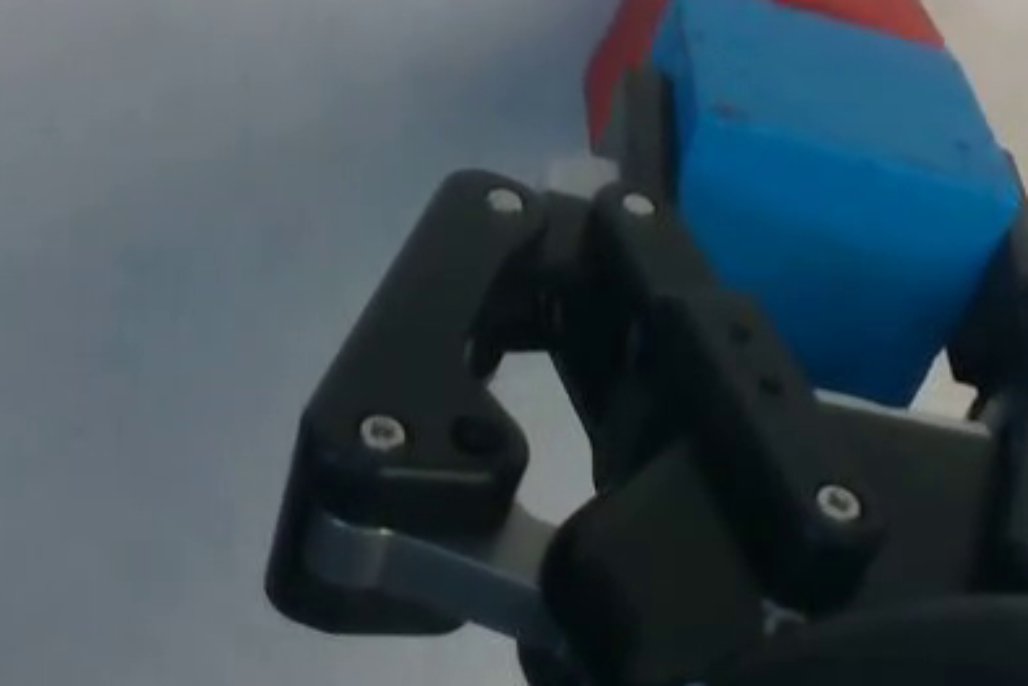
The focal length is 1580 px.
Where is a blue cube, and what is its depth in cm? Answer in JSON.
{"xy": [846, 170], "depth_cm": 21.1}
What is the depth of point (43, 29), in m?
0.322
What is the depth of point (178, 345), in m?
0.367
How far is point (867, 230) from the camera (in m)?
0.215
